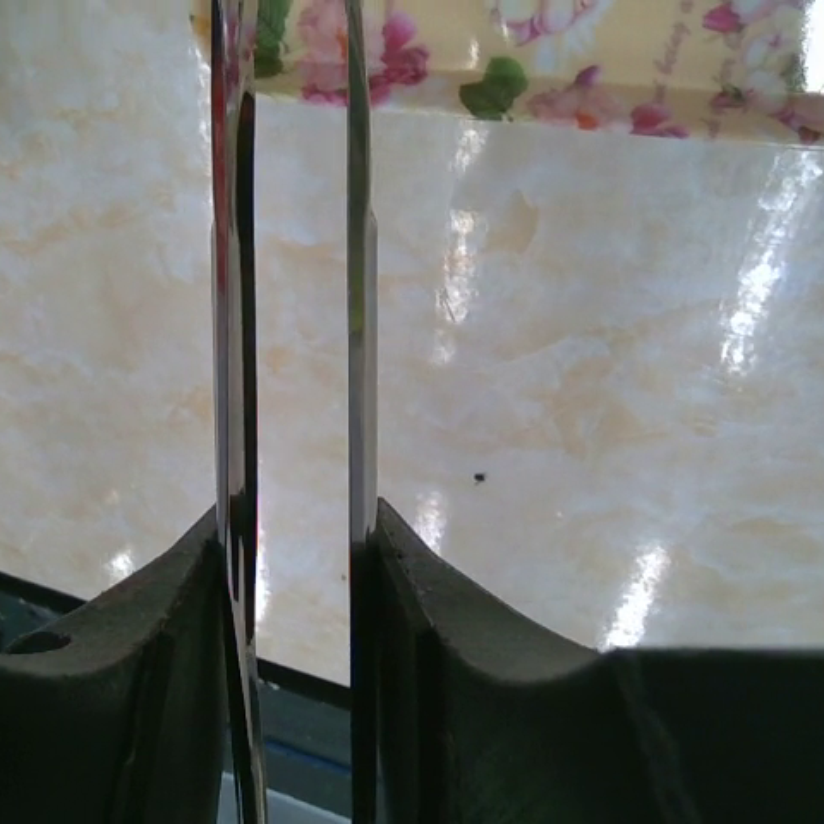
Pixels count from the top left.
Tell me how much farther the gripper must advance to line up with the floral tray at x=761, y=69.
106 millimeters forward.
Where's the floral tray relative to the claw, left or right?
Right.
